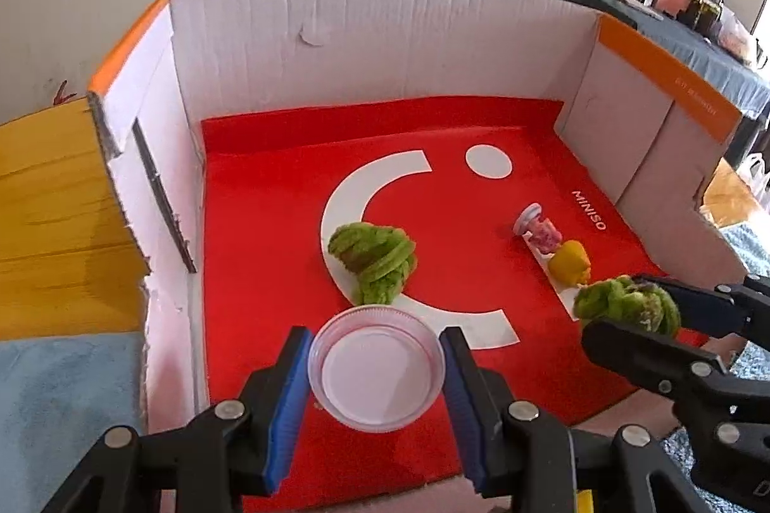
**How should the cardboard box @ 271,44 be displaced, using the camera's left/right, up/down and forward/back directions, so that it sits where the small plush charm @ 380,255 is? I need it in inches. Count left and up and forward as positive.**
-2.3, -4.5, -0.8

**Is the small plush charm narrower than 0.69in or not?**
No

